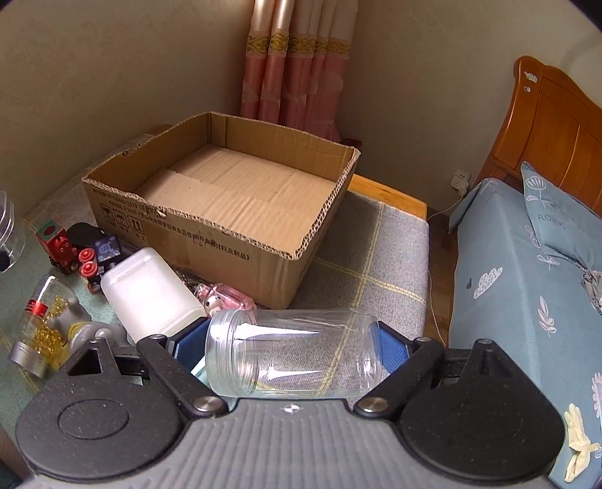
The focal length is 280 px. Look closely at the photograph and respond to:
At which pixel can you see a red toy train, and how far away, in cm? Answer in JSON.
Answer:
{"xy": [71, 248], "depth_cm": 23.5}

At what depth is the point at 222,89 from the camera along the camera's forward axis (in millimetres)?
662

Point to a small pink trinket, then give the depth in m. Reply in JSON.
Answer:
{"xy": [225, 296], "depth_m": 0.229}

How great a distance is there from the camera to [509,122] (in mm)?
769

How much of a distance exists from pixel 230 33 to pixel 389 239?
0.66 metres

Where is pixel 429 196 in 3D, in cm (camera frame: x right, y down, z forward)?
(72.8, -32.0, 131.7)

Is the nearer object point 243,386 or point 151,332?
point 243,386

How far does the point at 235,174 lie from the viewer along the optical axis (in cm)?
37.9

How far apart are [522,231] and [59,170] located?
118.9 centimetres

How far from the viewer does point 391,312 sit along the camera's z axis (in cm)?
27.4

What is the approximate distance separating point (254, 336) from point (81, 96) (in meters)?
0.49

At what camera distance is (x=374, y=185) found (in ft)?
1.46

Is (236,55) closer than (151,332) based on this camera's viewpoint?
No

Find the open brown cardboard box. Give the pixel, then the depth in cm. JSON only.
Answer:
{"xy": [233, 196], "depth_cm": 33.4}

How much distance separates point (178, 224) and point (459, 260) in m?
1.03

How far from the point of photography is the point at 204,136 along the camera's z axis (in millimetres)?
420

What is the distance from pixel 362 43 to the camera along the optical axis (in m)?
0.96

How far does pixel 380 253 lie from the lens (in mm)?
332

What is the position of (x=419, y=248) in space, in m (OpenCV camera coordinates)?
(0.174, -0.013, 0.350)

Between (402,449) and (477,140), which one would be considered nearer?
(402,449)
